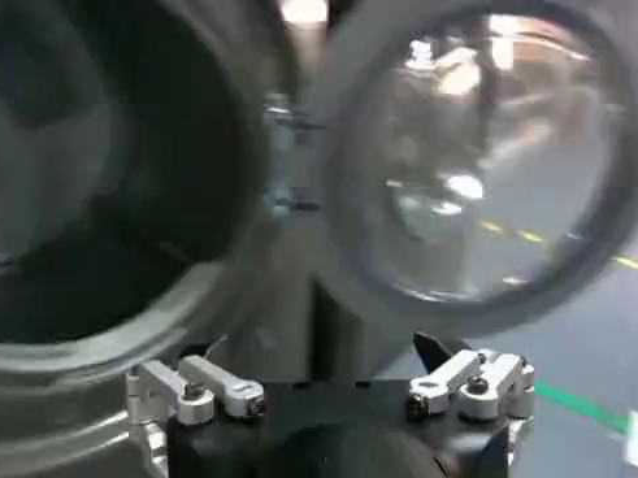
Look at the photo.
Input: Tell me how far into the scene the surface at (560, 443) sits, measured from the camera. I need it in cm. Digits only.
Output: 88.6
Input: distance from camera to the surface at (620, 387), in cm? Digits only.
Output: 104.1
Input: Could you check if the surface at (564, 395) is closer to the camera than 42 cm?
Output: No.
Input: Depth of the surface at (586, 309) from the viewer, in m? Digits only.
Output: 1.346
